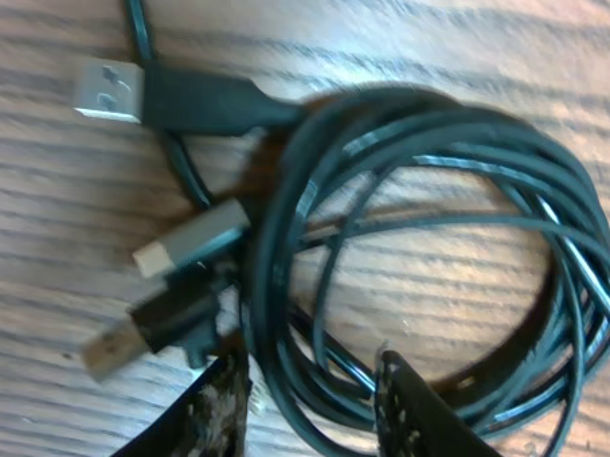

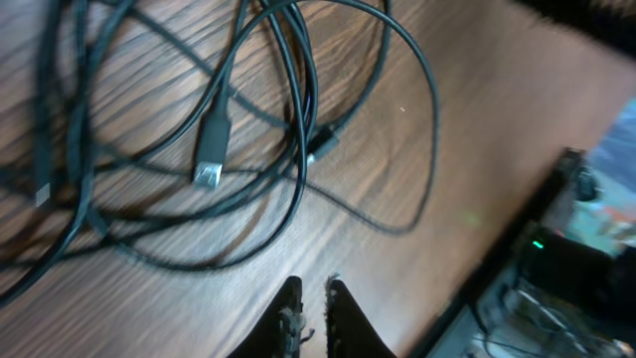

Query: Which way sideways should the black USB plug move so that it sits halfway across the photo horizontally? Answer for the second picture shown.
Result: Right
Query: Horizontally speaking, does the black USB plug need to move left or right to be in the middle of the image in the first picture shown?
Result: Right
